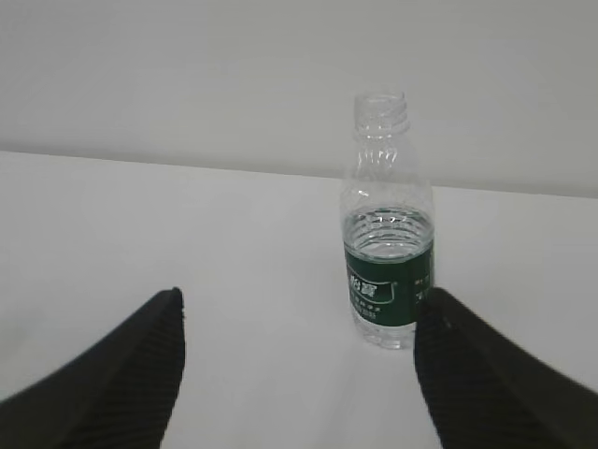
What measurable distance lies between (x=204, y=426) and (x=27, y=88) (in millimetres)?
575

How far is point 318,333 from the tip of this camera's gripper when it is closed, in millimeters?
241

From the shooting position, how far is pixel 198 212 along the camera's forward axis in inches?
20.41

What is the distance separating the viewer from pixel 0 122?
0.719 meters

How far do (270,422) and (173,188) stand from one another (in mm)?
352

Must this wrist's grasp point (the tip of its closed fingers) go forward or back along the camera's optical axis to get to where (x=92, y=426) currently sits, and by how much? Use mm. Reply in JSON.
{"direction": "back", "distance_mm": 50}

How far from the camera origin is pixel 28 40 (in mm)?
603

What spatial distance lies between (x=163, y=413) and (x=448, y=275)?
32.3 cm

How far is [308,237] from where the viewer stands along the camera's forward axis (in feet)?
1.497

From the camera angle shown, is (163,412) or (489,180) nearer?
(163,412)

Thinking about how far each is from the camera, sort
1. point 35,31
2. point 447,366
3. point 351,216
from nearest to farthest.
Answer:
1. point 447,366
2. point 351,216
3. point 35,31

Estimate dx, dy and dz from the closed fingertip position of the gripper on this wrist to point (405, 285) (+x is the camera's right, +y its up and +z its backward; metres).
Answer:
(0.069, -0.025, -0.175)

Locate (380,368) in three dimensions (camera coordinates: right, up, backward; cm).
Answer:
(5.5, -11.1, -31.8)

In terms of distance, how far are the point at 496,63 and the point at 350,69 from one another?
14.0cm

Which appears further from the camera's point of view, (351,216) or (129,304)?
(129,304)

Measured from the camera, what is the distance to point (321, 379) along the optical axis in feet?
1.039

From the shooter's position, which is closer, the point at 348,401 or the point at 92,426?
the point at 92,426

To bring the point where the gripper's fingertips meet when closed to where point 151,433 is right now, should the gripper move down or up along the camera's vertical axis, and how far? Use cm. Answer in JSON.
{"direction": "down", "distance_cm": 2.2}

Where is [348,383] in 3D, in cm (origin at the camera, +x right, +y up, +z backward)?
(3.2, -11.9, -31.1)

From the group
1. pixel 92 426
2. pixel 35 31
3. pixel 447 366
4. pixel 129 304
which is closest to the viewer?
pixel 92 426

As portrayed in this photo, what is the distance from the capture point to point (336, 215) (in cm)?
48.1

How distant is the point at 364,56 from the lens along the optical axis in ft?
1.535

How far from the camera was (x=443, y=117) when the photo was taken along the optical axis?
0.476 metres

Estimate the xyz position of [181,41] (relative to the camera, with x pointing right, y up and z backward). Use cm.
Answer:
(-13.7, 19.0, -52.9)

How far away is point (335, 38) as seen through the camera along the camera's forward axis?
46.7cm

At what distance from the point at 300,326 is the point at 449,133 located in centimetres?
26.4

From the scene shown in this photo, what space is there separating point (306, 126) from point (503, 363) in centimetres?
47.6
